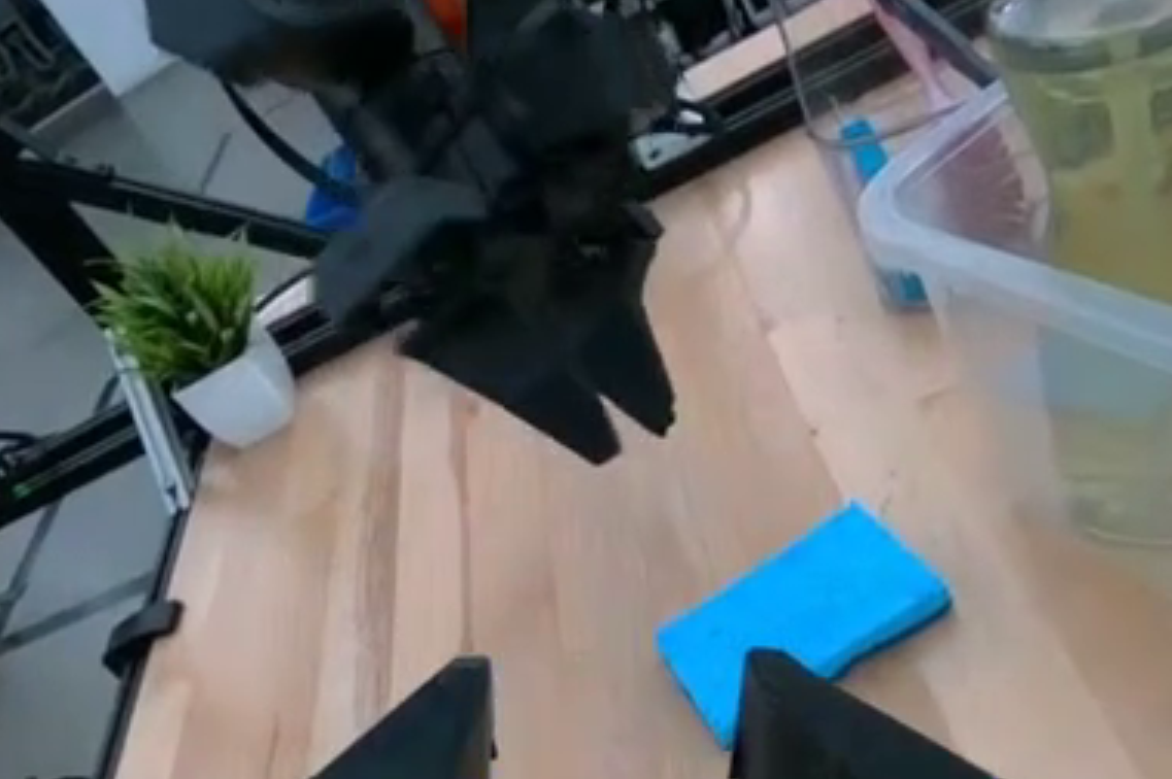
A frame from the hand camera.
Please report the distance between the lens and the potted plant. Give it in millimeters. 673 mm.
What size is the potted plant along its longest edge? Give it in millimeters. 149 mm.
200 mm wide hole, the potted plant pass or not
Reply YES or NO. YES.
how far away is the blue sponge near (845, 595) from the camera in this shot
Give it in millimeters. 391 mm.
